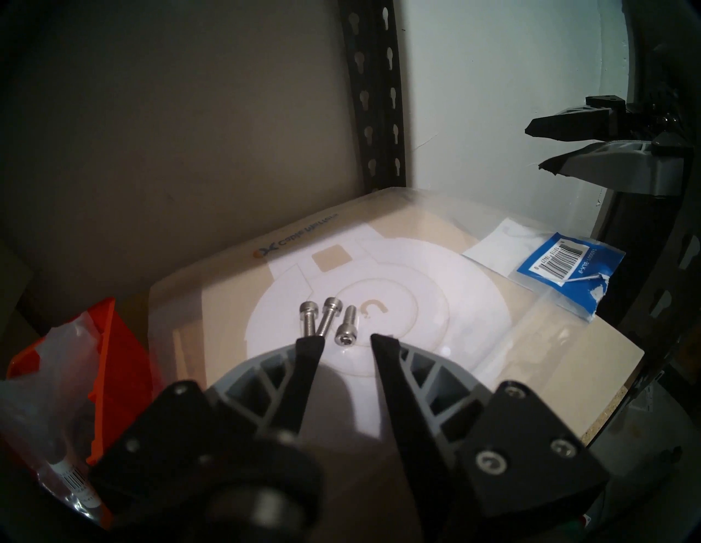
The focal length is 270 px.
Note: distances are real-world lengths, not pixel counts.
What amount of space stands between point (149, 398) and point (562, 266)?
9.06 inches

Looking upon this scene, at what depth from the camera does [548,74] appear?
0.380m

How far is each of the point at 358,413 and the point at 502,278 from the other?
104 mm

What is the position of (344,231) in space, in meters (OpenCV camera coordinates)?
(-0.003, -0.029, 0.204)

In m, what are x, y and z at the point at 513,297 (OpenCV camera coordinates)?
(0.084, 0.014, 0.129)

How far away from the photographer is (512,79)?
0.355 meters

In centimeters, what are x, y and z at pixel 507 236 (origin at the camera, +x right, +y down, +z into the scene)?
(10.3, -2.2, 16.5)

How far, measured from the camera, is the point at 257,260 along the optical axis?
193mm

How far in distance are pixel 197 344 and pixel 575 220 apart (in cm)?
96.4

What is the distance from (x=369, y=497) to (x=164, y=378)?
0.371ft

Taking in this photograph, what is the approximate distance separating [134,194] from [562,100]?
70.9 centimetres

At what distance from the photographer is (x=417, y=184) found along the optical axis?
1.245ft

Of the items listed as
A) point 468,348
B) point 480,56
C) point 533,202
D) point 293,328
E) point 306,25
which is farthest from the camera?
point 533,202

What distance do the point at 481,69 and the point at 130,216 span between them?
469mm

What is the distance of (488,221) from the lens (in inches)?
7.20

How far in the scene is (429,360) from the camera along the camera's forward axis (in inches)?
3.76

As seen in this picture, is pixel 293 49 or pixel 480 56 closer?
pixel 293 49

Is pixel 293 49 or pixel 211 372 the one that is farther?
pixel 293 49

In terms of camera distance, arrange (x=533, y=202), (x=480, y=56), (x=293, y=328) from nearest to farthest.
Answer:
(x=293, y=328) → (x=480, y=56) → (x=533, y=202)

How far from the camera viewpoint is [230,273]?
18.7cm

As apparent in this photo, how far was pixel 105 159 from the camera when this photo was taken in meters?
0.198

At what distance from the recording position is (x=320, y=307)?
5.76 inches

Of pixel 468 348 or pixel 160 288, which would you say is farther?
pixel 160 288
